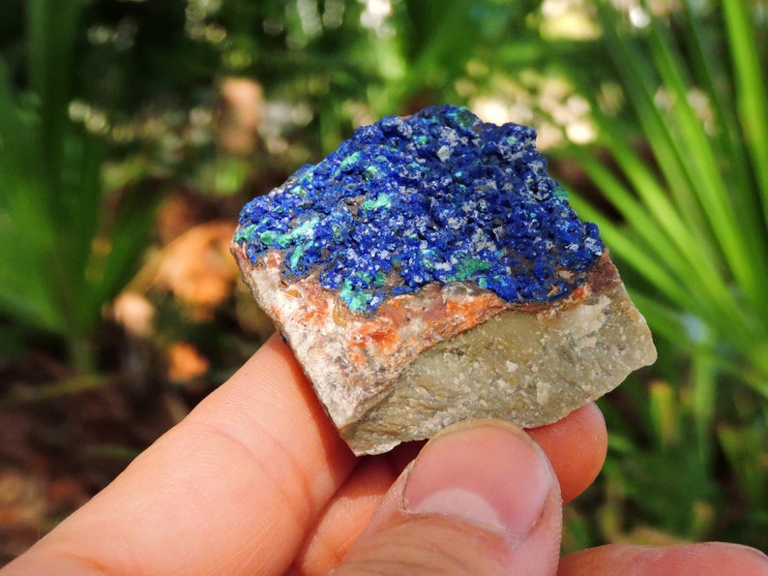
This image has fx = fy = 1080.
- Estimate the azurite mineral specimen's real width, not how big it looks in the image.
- About 45 millimeters, judging by the image.
